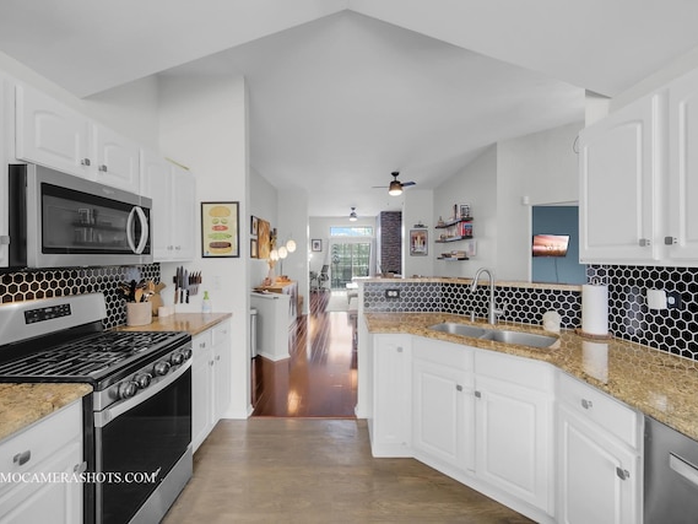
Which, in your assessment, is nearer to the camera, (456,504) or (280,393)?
(456,504)

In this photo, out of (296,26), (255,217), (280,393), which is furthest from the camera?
(255,217)

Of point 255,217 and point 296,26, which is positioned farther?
point 255,217

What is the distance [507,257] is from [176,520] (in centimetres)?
434

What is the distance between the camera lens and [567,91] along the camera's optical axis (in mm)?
3035

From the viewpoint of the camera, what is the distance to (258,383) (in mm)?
3495

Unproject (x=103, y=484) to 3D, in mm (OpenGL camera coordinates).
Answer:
(-971, -877, -1228)

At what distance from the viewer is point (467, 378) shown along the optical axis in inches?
73.5

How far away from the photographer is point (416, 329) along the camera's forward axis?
6.94 ft

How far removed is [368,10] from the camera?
1885 millimetres

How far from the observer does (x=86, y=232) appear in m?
1.54

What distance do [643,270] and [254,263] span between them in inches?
184

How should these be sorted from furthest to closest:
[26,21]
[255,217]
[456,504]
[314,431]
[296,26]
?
[255,217] → [314,431] → [296,26] → [456,504] → [26,21]

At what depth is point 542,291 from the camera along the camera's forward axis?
7.27ft

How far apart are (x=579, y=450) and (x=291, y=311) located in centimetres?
508

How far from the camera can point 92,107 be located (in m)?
2.03

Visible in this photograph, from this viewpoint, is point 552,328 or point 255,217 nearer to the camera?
point 552,328

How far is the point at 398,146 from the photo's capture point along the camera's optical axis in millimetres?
4457

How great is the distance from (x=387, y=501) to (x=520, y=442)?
810 millimetres

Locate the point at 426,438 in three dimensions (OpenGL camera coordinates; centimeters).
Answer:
(50, -115, -208)

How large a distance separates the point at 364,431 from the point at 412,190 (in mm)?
5756

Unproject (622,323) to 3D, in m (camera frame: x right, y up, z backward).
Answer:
(1.58, -0.36, -1.89)

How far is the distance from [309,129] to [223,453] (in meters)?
3.37
